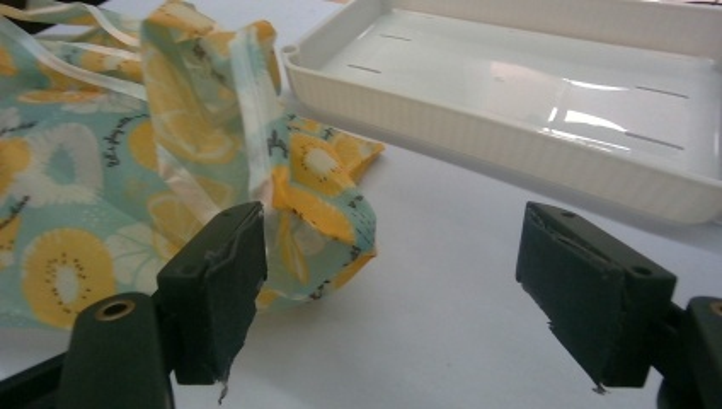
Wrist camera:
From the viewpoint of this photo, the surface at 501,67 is 33.0 cm away.
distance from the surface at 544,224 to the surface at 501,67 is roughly 28.5 cm
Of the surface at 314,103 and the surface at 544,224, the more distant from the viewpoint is the surface at 314,103.
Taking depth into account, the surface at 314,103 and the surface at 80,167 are 17.7 cm apart.
